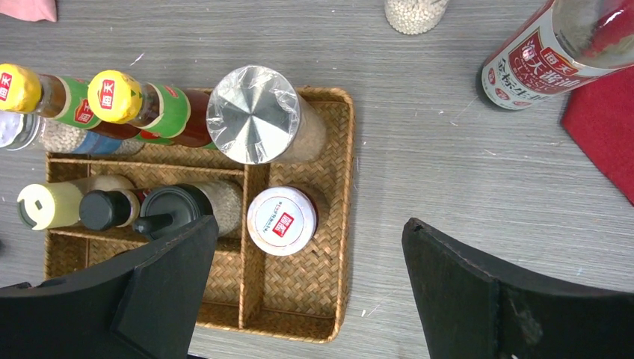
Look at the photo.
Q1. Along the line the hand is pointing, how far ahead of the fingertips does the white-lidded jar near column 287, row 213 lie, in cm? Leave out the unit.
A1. 7.9

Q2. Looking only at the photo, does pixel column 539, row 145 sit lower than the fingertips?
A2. No.

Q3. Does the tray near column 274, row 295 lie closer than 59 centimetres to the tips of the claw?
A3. Yes.

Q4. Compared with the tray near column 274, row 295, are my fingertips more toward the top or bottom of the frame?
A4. Top.

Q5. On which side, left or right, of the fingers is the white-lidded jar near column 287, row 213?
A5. left

